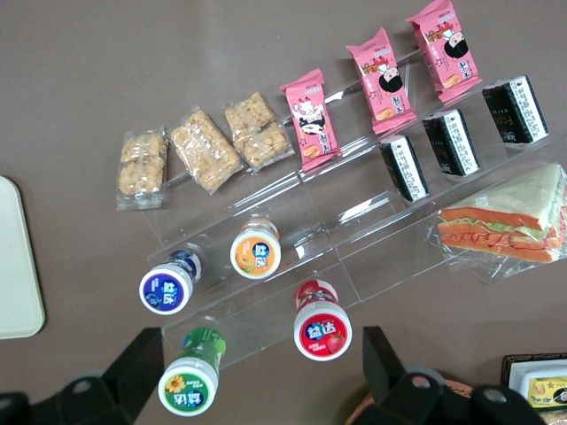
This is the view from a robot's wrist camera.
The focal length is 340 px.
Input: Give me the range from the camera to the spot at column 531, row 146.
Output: 38.1 cm
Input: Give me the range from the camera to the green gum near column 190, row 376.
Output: 32.5 cm
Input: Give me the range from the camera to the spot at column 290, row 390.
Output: 58.6 cm
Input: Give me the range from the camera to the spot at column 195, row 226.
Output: 53.6 cm
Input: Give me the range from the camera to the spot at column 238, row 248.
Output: 36.9 cm
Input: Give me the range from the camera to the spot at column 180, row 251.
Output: 44.5 cm
